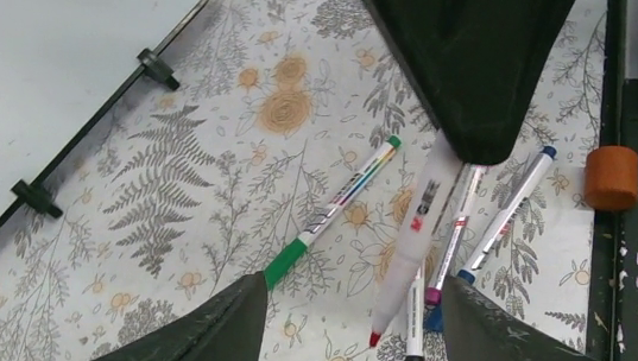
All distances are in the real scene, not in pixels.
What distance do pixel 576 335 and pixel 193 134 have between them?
0.332 meters

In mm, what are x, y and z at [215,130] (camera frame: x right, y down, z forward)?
(-85, -41, 440)

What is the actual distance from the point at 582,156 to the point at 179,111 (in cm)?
33.0

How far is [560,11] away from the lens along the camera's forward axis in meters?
0.107

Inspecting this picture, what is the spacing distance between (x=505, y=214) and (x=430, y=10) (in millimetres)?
228

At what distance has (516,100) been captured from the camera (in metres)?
0.116

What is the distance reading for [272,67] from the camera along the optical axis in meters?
0.453

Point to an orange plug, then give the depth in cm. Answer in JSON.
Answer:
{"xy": [612, 177], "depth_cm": 28.1}

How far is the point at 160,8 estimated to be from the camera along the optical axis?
1.546 ft

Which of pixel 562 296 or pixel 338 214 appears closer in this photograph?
pixel 562 296

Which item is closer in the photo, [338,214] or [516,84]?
[516,84]

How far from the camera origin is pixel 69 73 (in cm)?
45.5

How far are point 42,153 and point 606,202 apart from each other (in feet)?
1.429

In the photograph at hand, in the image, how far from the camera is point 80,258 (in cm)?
42.4

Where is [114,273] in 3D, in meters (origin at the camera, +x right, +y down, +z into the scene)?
(-0.158, 0.073, 0.404)

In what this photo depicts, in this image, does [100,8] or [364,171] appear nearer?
[364,171]

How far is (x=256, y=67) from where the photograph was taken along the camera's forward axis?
460 mm

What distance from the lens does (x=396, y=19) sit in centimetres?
10.7
